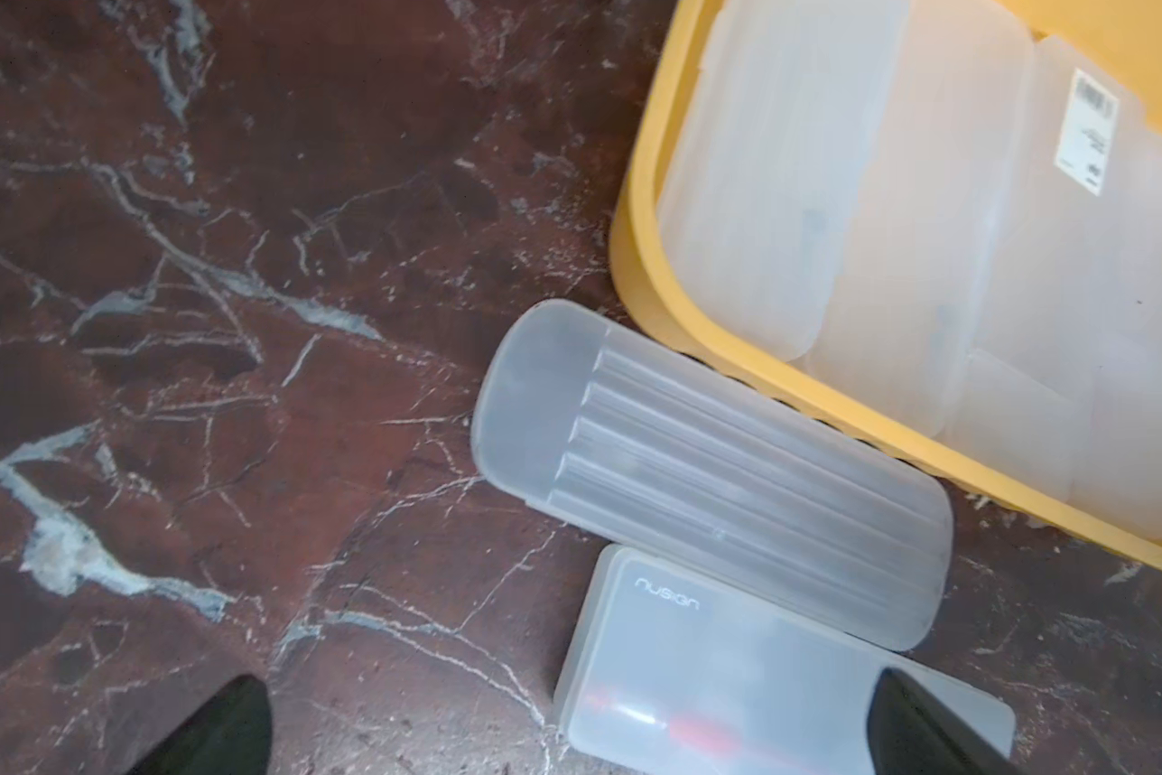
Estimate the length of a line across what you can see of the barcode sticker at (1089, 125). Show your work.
Actual size ≈ 5.3 cm
Edges: (1076, 181), (1099, 83)
Size in pixels = √((1099 − 1076)² + (181 − 83)²) = 101 px
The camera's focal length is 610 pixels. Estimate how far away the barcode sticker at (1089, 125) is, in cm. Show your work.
Distance = focal length × actual size ÷ size in pixels = 610 × 5.3 ÷ 101 = 32.0 cm
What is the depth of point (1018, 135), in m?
0.30
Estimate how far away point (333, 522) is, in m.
0.23
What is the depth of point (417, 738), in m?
0.23
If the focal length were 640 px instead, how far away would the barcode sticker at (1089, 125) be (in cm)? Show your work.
Distance = focal length × actual size ÷ size in pixels = 640 × 5.3 ÷ 101 = 33.6 cm
